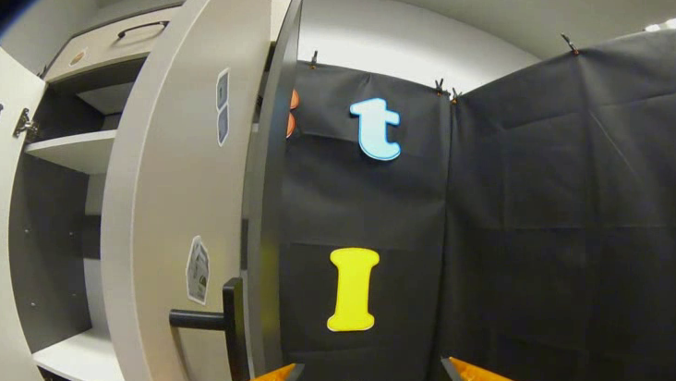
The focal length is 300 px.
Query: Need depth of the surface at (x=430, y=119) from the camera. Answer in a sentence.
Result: Looking through the camera, the surface at (x=430, y=119) is about 45.0 inches away.
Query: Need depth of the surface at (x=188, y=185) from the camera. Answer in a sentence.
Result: Looking through the camera, the surface at (x=188, y=185) is about 5.9 inches away.
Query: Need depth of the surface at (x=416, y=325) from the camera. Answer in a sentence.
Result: Looking through the camera, the surface at (x=416, y=325) is about 37.4 inches away.
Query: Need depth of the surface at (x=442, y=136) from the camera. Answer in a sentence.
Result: Looking through the camera, the surface at (x=442, y=136) is about 44.9 inches away.
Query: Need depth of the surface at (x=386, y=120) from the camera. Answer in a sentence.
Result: Looking through the camera, the surface at (x=386, y=120) is about 42.3 inches away.
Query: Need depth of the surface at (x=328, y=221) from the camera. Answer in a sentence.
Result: Looking through the camera, the surface at (x=328, y=221) is about 37.4 inches away.
